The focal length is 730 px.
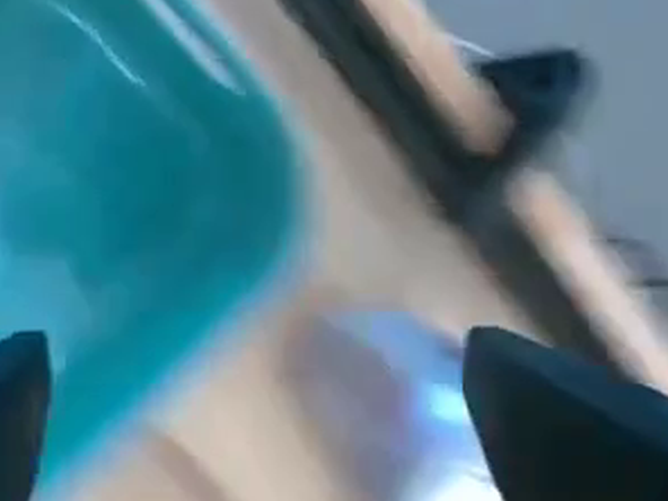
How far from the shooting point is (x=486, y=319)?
321mm

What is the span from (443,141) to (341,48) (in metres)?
0.05

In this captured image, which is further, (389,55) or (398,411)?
(398,411)

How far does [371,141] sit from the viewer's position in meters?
0.30

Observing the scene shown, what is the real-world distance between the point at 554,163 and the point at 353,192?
0.255ft

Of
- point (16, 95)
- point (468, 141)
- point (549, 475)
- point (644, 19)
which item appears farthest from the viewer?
point (644, 19)

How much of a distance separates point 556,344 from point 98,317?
18.9 centimetres

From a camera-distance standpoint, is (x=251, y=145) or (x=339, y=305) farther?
(x=339, y=305)

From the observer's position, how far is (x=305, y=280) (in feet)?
0.99

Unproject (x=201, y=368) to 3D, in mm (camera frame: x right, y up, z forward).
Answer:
(-54, -48, 295)

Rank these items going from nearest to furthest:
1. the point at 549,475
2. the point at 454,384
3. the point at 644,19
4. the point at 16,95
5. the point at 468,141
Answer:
the point at 549,475, the point at 16,95, the point at 468,141, the point at 454,384, the point at 644,19

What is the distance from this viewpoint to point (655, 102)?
126.9cm

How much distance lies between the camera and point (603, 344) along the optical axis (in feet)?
1.06

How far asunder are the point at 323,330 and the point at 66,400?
107 millimetres

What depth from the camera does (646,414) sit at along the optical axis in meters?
0.08

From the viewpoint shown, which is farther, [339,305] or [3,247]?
[339,305]

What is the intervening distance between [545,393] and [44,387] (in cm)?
6.5

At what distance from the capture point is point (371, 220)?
0.30m

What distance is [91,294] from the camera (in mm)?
276

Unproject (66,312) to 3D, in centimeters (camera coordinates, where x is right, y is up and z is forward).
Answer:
(-10.5, -2.4, 27.4)

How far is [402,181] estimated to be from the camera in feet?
1.00

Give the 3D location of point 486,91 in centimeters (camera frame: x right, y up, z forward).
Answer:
(5.7, 6.2, 29.6)

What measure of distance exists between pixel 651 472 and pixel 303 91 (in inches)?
9.21
